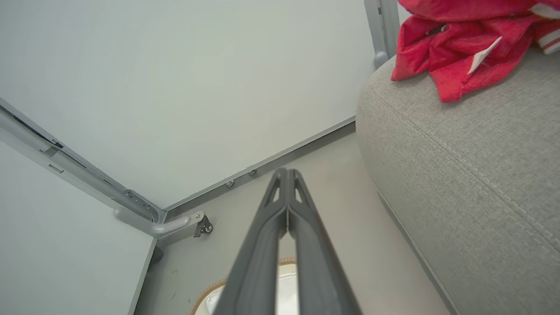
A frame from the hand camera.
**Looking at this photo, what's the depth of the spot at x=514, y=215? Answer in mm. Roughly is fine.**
155 millimeters.

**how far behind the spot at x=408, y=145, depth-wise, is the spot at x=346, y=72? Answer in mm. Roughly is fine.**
366 millimeters.

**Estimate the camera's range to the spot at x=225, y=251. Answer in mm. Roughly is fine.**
689 millimeters.

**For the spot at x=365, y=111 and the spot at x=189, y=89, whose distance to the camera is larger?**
The spot at x=189, y=89.

